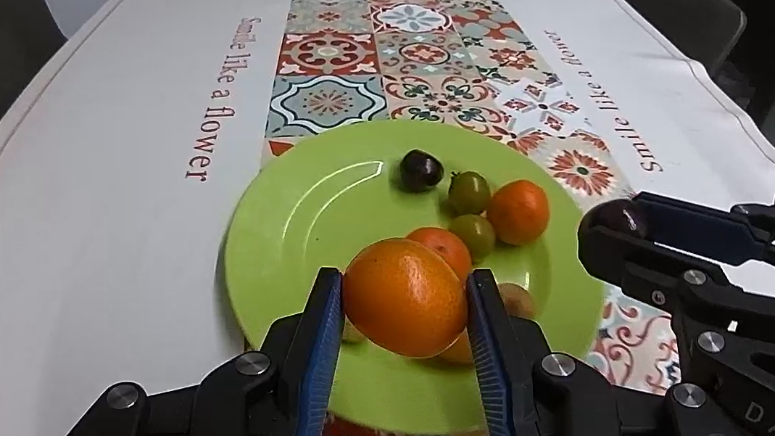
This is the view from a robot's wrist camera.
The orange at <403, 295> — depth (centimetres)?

10.5 cm.

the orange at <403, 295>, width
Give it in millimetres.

Around 34 mm across.

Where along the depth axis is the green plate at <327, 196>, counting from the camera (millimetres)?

Estimated at 281 mm.

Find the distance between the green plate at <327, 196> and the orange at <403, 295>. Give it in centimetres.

Looks like 18.3 cm.

